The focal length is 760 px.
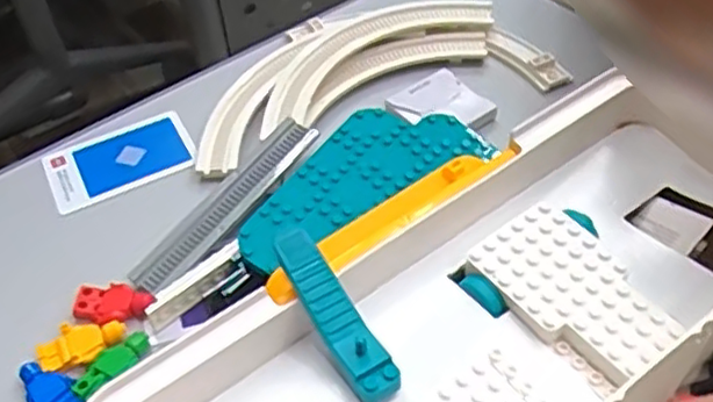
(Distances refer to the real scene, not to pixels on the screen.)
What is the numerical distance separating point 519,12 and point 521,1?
0.040 feet

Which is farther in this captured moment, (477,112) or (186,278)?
(477,112)

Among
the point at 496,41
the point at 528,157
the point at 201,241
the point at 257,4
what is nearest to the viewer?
the point at 528,157

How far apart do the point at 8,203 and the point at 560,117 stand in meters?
0.321

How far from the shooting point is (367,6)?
54.4 centimetres

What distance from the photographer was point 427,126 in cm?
42.1

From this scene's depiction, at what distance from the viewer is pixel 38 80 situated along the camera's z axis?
4.360 feet

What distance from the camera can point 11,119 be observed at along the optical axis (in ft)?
4.498

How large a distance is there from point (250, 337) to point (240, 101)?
0.754 ft

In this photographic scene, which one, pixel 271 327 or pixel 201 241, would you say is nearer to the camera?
pixel 271 327

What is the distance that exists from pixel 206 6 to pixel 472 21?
2.463 ft

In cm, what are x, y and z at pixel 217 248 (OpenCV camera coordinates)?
(-7.1, 2.4, 38.6)

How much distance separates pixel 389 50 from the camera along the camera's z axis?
50.2 centimetres

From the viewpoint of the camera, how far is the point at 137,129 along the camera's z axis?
473mm

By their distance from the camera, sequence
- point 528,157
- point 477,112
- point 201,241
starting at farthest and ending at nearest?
point 477,112
point 201,241
point 528,157

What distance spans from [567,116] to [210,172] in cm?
20.2

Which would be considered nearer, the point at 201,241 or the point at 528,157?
the point at 528,157

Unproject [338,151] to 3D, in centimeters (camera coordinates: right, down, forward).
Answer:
(-1.0, -2.7, 41.4)

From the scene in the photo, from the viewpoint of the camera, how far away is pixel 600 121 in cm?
35.6

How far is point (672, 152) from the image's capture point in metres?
0.357

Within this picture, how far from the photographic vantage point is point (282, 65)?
0.498 metres

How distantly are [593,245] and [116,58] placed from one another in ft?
4.215

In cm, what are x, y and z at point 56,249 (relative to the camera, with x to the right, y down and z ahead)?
(-20.6, 3.3, 51.9)
